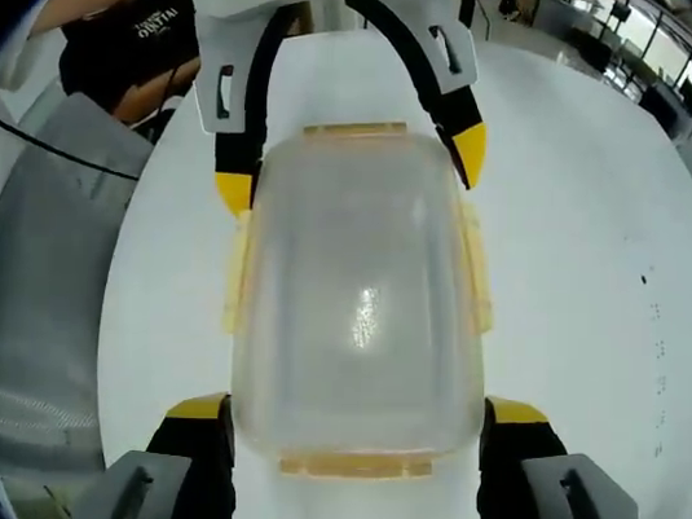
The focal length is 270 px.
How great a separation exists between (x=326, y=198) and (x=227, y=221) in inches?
4.21

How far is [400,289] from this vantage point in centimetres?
14.4

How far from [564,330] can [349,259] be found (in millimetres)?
178

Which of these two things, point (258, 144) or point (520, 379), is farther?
point (520, 379)

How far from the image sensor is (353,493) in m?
0.131

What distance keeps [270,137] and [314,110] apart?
0.192 feet

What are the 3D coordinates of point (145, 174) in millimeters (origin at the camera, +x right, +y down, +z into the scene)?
(-256, -115, 270)

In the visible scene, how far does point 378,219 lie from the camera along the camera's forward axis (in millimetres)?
159

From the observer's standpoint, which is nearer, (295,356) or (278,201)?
(295,356)

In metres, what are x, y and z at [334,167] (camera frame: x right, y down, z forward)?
(-0.008, -0.059, 0.168)

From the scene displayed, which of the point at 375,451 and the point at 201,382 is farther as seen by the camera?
the point at 201,382

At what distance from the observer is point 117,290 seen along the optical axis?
0.208 meters

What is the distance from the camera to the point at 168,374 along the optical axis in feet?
0.564

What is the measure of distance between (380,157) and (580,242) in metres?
0.201

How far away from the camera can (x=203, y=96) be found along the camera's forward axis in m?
0.096

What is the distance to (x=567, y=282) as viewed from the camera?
0.174 metres

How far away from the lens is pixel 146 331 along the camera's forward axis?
187mm
